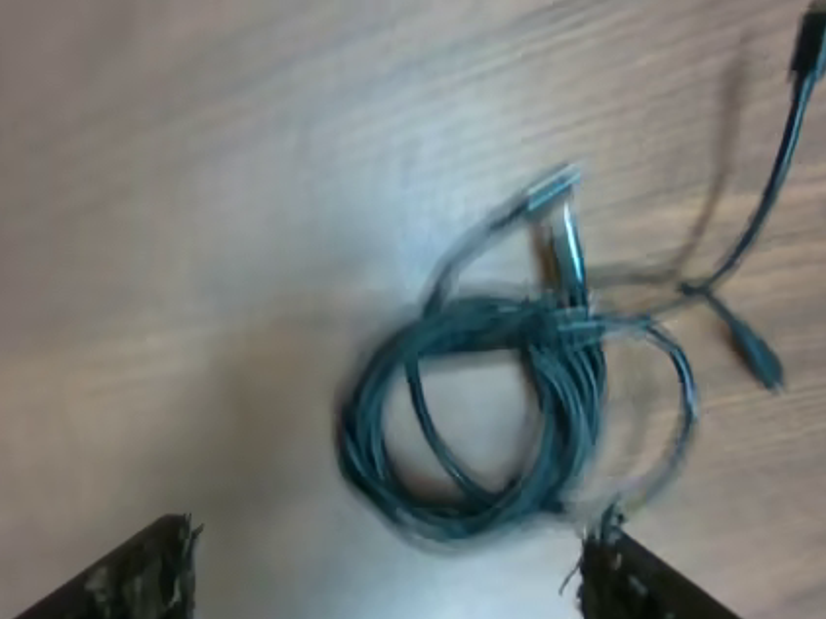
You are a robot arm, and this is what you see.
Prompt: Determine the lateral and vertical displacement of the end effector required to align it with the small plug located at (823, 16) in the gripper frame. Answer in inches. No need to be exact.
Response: It's 7 inches to the right and 3 inches up in the gripper's frame.

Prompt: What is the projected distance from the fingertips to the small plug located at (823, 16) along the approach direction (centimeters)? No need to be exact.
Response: It's 23 centimeters.

